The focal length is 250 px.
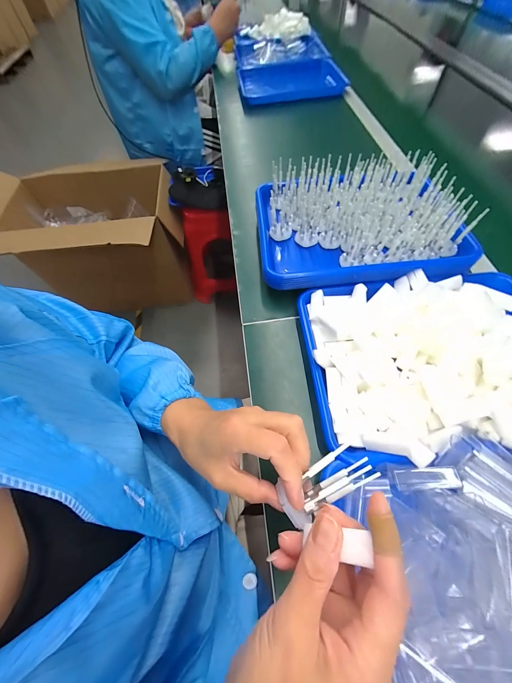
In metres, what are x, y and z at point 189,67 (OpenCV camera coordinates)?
(-0.240, -0.982, 0.903)

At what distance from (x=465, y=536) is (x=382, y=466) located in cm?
8.1

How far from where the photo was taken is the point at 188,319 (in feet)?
4.409

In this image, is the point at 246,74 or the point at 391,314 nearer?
the point at 391,314

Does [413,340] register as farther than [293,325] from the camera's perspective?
No

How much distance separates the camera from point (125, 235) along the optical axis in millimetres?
781

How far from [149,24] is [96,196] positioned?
23.25 inches

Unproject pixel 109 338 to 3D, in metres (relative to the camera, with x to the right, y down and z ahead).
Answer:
(-0.171, -0.004, 0.295)

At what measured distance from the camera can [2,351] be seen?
0.165 m

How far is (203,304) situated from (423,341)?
1.134 meters

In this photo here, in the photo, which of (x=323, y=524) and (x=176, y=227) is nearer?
(x=323, y=524)

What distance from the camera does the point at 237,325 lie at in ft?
4.315

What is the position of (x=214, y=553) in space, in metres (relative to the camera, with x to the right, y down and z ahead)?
(-0.054, 0.274, 0.325)

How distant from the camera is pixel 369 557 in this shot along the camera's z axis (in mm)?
151

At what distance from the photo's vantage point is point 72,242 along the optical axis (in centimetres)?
76.2

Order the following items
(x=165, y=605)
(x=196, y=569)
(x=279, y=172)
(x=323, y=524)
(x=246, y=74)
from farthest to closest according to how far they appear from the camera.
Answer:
(x=246, y=74) → (x=279, y=172) → (x=196, y=569) → (x=165, y=605) → (x=323, y=524)

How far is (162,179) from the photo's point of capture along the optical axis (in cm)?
100.3

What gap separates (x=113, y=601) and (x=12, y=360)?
0.186m

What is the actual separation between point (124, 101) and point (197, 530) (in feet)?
4.708

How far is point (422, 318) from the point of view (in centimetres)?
31.3

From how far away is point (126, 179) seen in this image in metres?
1.038

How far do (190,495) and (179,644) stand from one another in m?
0.165

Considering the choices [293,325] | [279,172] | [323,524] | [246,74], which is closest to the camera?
[323,524]
